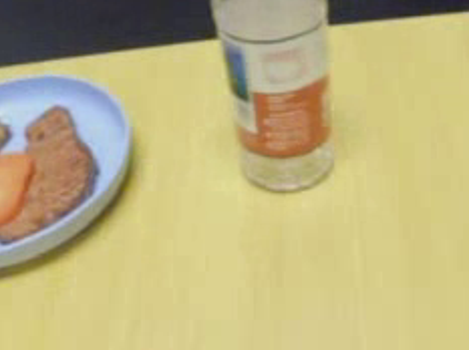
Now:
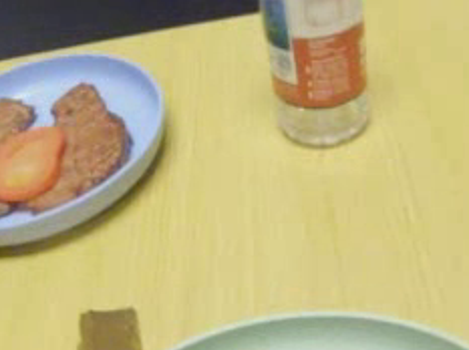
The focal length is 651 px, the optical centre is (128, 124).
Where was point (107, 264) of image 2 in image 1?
[61, 298]
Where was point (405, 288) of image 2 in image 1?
[337, 348]
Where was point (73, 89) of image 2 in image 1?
[47, 111]
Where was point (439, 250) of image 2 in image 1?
[377, 311]
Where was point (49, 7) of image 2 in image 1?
[37, 14]
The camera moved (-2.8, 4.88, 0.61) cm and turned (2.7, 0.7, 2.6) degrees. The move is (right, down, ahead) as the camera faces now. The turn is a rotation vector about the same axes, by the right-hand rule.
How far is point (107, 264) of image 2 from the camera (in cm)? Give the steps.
Same point in image 1: (61, 298)
Lens distortion: too large to triangulate
Estimated depth ≈ 37.6 cm
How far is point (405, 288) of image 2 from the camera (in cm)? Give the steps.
Same point in image 1: (337, 348)
Lens distortion: too large to triangulate
Estimated depth ≈ 29.6 cm
